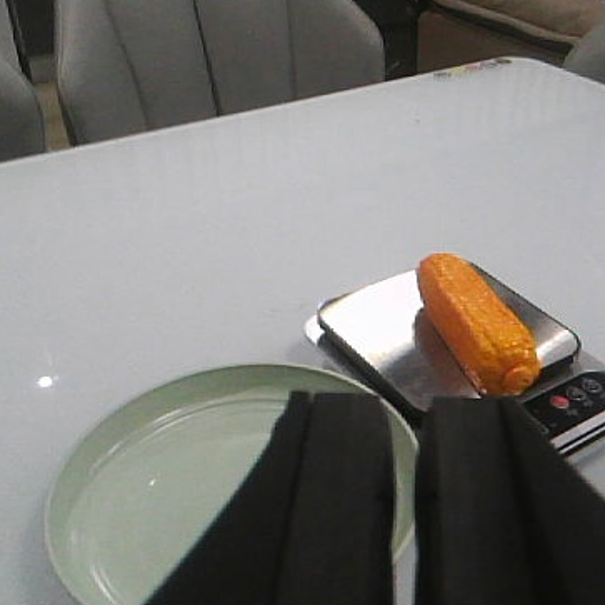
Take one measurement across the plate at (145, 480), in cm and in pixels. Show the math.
True span: about 17.8 cm
Opposite edges: (57, 574), (281, 365)
Span in the image = sqrt((281 - 57)^2 + (574 - 365)^2) = 306 px
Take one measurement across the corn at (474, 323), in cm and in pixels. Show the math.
True span: about 4.4 cm
Opposite edges: (445, 343), (505, 303)
Span in the image = sqrt((505 - 445)^2 + (343 - 303)^2) = 72 px
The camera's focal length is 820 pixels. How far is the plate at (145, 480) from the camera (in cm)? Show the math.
Distance = focal length * true span / span in the image = 820 * 17.8 / 306 = 47.7 cm
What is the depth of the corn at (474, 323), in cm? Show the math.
Distance = focal length * true span / span in the image = 820 * 4.4 / 72 = 50.1 cm
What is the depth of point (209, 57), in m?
1.233
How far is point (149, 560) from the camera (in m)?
0.413
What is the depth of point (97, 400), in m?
0.529
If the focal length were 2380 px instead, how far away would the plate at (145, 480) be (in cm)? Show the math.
Distance = focal length * true span / span in the image = 2380 * 17.8 / 306 = 138.4 cm
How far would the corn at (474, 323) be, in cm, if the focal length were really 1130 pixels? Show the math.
Distance = focal length * true span / span in the image = 1130 * 4.4 / 72 = 69.1 cm
